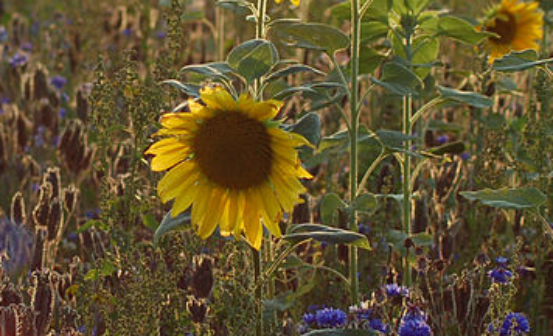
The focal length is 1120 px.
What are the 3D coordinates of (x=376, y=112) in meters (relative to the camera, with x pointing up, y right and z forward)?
(0.23, 0.40, 4.64)

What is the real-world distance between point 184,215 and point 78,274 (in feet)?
2.88

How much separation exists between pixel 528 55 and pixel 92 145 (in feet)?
5.70

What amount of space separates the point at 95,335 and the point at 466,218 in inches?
62.3

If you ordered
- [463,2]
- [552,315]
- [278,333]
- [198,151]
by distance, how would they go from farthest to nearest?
[463,2] > [552,315] > [278,333] > [198,151]

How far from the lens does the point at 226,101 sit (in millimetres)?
2460

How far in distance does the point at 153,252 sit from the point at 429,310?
0.83 m

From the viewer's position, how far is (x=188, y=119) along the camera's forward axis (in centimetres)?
250

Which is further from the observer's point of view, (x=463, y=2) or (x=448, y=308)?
(x=463, y=2)

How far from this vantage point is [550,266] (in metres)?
3.72

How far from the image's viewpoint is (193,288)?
10.1 ft

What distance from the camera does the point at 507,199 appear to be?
9.85 feet

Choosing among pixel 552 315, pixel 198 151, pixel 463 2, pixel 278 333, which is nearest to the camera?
pixel 198 151

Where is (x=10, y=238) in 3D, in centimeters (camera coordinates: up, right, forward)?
(-23, -86, 355)

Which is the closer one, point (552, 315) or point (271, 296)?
point (271, 296)

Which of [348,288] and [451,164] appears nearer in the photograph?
[348,288]

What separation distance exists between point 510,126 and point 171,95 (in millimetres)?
1400

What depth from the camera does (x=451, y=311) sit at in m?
3.35

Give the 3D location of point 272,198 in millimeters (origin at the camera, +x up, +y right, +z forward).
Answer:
(-66, -10, 2489)

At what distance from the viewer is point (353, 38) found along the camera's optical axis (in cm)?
307

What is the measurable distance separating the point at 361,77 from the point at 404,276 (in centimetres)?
62

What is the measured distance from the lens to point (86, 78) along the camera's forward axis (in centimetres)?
513

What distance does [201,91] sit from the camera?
2.56 meters
